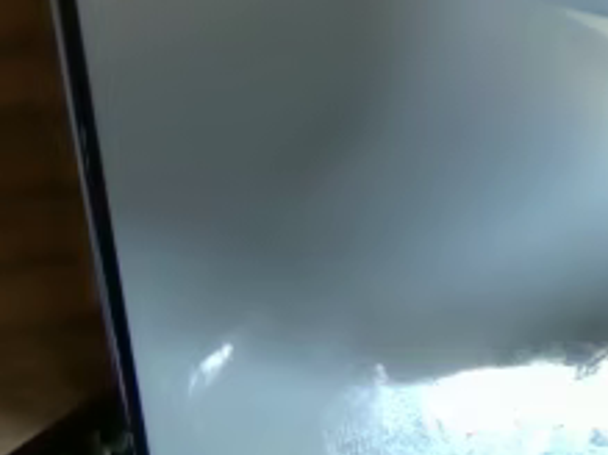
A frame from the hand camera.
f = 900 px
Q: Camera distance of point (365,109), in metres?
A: 0.073
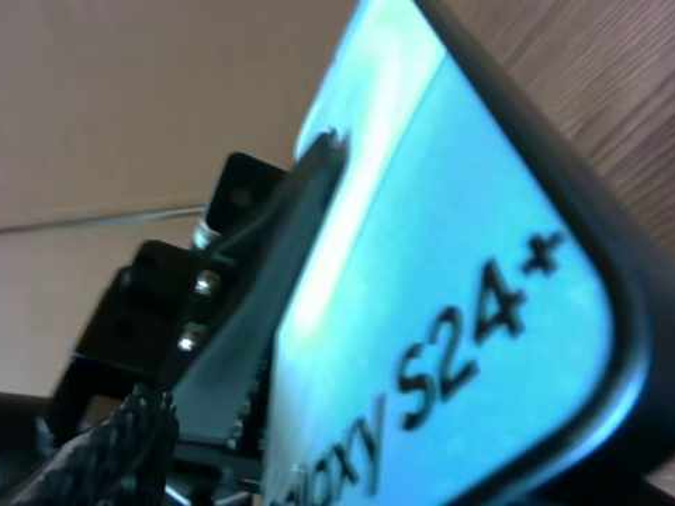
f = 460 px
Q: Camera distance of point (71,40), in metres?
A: 0.456
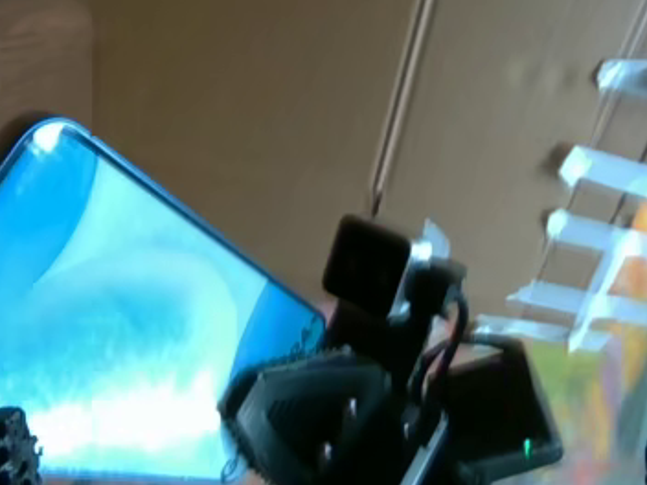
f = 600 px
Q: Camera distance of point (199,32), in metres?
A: 0.809
